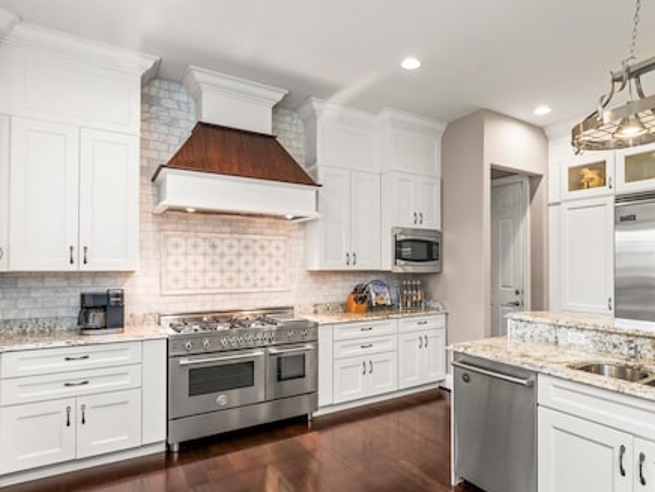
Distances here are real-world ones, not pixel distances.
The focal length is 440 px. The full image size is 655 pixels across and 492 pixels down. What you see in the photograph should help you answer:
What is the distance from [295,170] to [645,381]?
3.14 m

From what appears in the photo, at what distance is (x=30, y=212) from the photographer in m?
3.28

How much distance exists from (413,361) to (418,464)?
5.23ft

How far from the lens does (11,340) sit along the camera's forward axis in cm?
317

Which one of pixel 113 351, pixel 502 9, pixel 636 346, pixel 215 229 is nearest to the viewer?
pixel 636 346

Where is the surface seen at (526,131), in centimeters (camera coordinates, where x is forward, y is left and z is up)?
(478, -228, 130)

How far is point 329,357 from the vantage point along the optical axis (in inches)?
159

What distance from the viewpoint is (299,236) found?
4.64 meters

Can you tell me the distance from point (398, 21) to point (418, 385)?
3428 mm

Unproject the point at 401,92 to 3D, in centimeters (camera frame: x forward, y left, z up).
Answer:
(415, -73, 145)

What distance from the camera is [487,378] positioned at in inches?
93.1

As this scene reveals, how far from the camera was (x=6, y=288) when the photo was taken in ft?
11.5

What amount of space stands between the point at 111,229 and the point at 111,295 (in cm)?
50

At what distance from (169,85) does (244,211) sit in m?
1.33

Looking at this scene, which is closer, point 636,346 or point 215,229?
point 636,346

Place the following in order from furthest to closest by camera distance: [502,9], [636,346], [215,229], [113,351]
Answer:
1. [215,229]
2. [113,351]
3. [502,9]
4. [636,346]

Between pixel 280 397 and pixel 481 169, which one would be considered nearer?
pixel 280 397

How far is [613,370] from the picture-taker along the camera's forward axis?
211 cm

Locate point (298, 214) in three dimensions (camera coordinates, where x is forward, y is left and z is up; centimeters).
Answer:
(408, 24, 28)

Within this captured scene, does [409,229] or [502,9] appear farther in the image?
[409,229]

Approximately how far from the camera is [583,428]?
186 cm

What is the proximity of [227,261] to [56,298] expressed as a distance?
1.32m

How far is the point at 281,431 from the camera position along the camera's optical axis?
372cm
